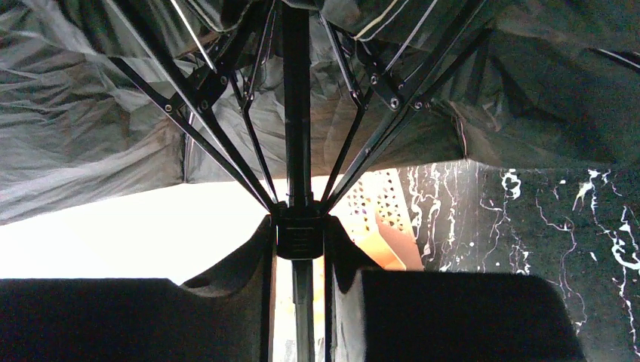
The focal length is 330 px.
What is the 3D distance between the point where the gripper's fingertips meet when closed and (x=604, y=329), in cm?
33.7

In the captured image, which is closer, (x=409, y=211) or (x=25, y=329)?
(x=25, y=329)

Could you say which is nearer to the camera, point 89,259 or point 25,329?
point 25,329

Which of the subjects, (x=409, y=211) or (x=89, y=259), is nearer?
(x=409, y=211)

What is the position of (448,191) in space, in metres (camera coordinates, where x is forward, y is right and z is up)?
(0.536, 0.210, -0.011)

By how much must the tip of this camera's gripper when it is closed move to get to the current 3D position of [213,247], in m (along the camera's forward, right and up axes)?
(0.647, -0.254, -0.137)

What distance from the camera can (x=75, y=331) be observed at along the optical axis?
3.0 cm

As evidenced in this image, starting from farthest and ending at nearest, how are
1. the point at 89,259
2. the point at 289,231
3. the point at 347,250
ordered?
the point at 89,259, the point at 289,231, the point at 347,250

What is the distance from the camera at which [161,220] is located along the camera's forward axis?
0.753 metres

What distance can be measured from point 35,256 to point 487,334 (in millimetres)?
820

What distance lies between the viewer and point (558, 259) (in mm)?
359

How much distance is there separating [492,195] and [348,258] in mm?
442

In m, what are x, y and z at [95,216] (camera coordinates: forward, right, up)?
(0.687, -0.477, -0.069)

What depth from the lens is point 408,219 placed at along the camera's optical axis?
1.923ft

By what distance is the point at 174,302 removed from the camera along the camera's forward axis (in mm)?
33

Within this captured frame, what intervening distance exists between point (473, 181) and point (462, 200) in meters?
0.034

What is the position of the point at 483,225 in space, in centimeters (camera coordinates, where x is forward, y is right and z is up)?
(45.7, 22.8, -5.7)

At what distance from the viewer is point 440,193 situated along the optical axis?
1.807 ft

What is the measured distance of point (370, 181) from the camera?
0.680 metres

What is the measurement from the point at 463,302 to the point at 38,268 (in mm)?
813

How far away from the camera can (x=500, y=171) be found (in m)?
0.468

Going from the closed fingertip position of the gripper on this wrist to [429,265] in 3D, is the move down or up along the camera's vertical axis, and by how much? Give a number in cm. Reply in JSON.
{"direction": "down", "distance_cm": 10.9}

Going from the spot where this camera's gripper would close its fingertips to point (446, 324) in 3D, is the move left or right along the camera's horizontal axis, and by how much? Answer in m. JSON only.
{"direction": "right", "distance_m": 0.020}

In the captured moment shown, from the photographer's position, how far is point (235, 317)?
0.047m

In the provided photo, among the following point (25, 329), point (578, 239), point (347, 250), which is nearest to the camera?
point (25, 329)

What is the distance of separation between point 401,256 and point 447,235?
0.078 meters
